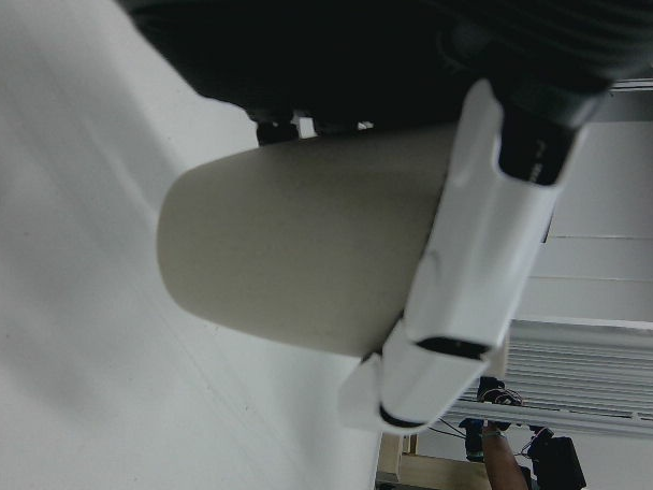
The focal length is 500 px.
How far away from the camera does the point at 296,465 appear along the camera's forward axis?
1.820 ft

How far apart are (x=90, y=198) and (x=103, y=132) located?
33mm

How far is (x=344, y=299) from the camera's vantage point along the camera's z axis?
0.112m

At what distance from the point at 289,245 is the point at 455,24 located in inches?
2.49

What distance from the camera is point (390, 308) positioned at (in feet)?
0.354

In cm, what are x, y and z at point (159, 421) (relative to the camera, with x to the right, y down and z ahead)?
(-9.9, 10.5, 29.6)

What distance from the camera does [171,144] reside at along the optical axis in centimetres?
29.6

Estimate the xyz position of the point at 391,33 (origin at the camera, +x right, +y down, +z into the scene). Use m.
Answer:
(0.010, -0.032, 0.076)

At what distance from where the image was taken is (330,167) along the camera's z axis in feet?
0.385

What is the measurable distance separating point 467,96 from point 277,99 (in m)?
0.037

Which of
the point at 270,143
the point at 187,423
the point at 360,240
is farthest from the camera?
the point at 187,423

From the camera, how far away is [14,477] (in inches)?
7.87

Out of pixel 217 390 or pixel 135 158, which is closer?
pixel 135 158

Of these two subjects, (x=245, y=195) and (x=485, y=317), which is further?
(x=245, y=195)

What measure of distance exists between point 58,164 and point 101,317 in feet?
0.250

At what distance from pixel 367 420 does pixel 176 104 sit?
0.244m

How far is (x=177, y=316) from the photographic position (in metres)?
0.310

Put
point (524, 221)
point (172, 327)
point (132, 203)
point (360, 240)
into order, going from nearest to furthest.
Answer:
point (524, 221)
point (360, 240)
point (132, 203)
point (172, 327)

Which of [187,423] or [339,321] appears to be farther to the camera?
[187,423]

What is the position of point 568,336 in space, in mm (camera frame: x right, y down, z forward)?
(911, 346, 1851)

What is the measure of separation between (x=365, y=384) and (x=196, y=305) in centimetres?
5.6

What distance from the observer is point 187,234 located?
0.135m

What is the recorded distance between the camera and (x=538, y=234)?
0.080 metres
